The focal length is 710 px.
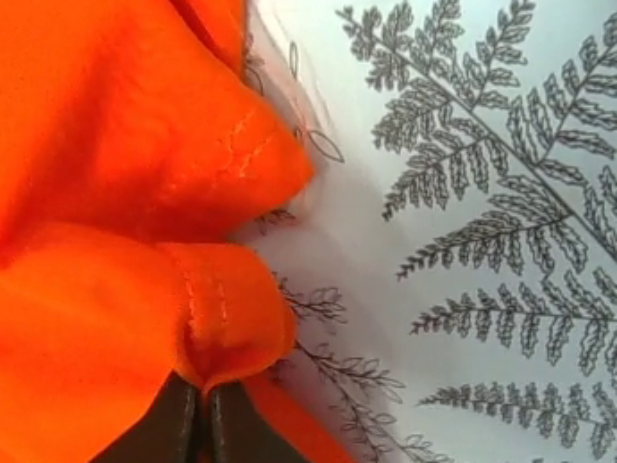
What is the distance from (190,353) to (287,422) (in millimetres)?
39

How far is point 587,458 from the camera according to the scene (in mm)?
143

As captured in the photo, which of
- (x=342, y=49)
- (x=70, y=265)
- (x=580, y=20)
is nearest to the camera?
(x=580, y=20)

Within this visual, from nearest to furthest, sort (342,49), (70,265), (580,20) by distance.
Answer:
(580,20) < (342,49) < (70,265)

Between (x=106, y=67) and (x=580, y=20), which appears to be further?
(x=106, y=67)

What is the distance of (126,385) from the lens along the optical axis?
176mm

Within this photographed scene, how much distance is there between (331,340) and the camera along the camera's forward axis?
164 mm

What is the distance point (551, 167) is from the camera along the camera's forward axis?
0.127m

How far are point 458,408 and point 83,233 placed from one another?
9.4cm

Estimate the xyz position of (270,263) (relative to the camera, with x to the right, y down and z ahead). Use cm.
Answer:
(-0.9, 0.8, 16.4)

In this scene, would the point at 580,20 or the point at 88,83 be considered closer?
the point at 580,20

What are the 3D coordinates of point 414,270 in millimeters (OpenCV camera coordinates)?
(21, 8, 147)

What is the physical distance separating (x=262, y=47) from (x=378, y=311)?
6.1cm

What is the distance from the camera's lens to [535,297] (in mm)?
136

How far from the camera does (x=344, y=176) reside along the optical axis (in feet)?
0.481

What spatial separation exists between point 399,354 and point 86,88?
88mm

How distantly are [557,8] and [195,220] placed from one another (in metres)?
0.083

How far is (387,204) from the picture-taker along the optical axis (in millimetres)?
144

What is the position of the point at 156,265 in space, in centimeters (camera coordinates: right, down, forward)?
(-3.3, 0.7, 15.1)

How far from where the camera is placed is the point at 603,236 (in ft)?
0.416

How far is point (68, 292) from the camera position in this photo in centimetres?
16.3
